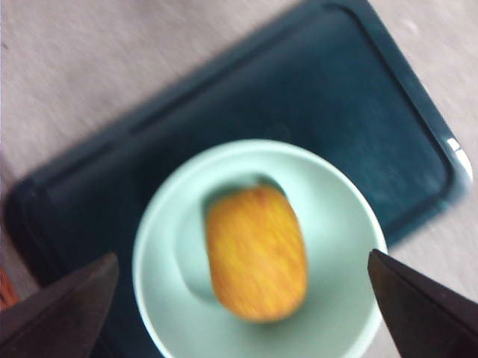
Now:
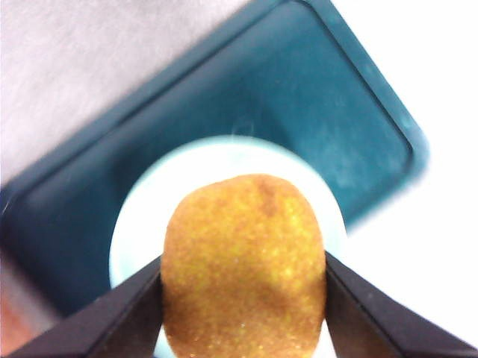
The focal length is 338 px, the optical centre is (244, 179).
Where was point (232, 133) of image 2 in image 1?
[267, 138]
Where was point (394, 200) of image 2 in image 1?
[431, 220]
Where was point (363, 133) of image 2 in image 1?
[402, 147]
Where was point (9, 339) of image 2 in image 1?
hidden
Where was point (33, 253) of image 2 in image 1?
[51, 246]
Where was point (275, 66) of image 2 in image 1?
[314, 73]
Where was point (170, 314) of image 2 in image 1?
moved
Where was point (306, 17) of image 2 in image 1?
[349, 27]
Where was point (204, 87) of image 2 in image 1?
[241, 89]
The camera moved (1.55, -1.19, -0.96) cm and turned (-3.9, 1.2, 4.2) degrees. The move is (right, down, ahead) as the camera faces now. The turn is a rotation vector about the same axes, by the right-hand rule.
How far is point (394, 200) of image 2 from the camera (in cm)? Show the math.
Match in image 1: (431, 220)
Lens distortion: small
With the camera's turn undone = (431, 220) rotated by (3.9, -1.2, -4.2) degrees = (423, 183)
Disparity in x = 423 - 394 = 29 px
Pixels from centre = 423 - 244 = 179 px
Depth = (focal length × move right - pixels from centre × move ahead) / disparity = (338 × 1.55 - 179 × (-0.96)) / 29 = (523.9 - (-171.84)) / 29 = 695.74 / 29 = 24.0 cm
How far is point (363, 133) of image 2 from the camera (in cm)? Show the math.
Match in image 1: (402, 147)
Lens distortion: small
With the camera's turn undone = (402, 147) rotated by (3.9, -1.2, -4.2) degrees = (391, 113)
Disparity in x = 391 - 363 = 28 px
Pixels from centre = 391 - 244 = 147 px
Depth = (focal length × move right - pixels from centre × move ahead) / disparity = (338 × 1.55 - 147 × (-0.96)) / 28 = (523.9 - (-141.12)) / 28 = 665.02 / 28 = 23.8 cm
